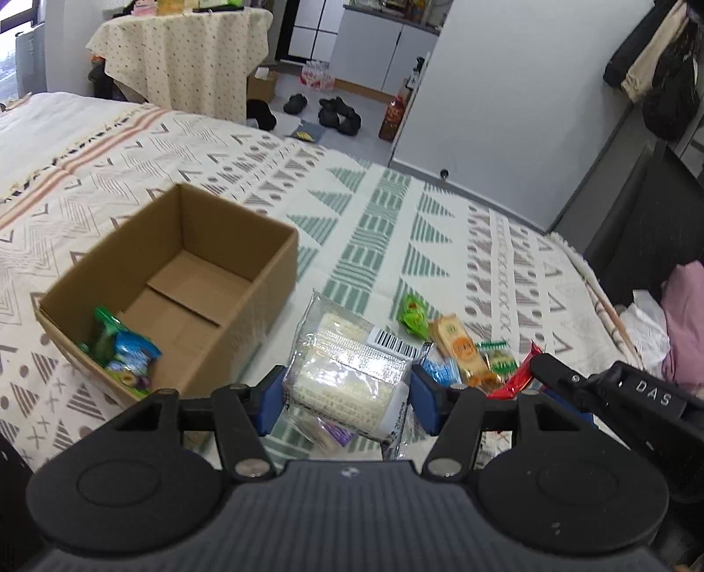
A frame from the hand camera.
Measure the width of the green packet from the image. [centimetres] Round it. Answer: 4 cm
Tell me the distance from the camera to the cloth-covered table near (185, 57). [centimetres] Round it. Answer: 61 cm
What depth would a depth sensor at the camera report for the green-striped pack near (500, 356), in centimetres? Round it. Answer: 35 cm
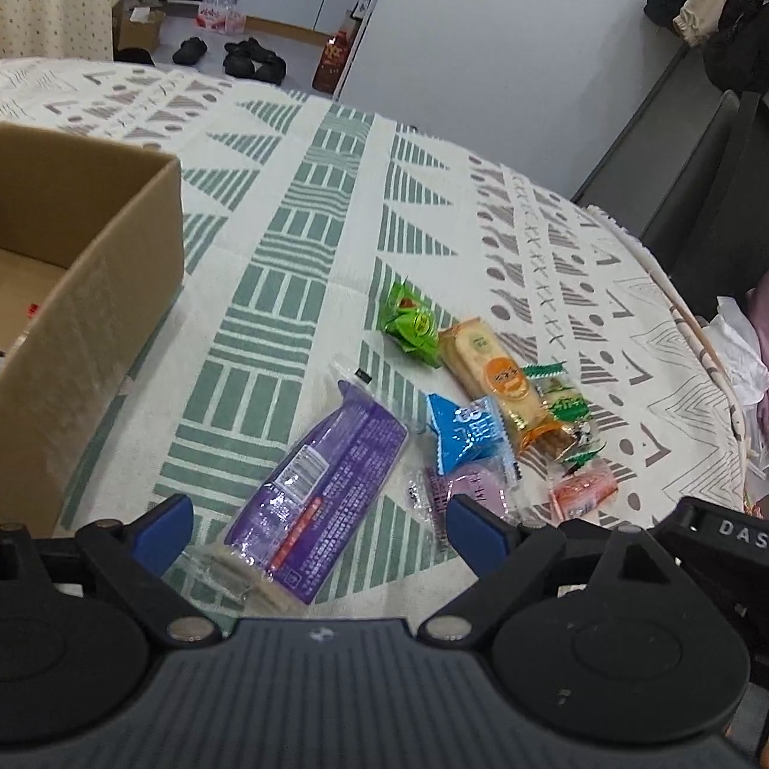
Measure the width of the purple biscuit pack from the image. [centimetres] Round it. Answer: 4 cm
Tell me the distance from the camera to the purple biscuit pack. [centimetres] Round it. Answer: 17 cm
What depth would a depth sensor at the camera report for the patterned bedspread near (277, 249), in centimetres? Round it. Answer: 28 cm
